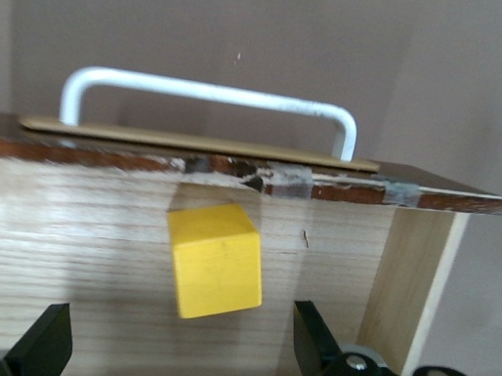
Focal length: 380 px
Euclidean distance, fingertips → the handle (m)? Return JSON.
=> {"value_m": 0.105}
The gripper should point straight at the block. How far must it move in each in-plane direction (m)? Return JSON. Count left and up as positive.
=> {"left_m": -0.015, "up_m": 0.009}
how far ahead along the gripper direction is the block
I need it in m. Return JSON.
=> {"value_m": 0.036}
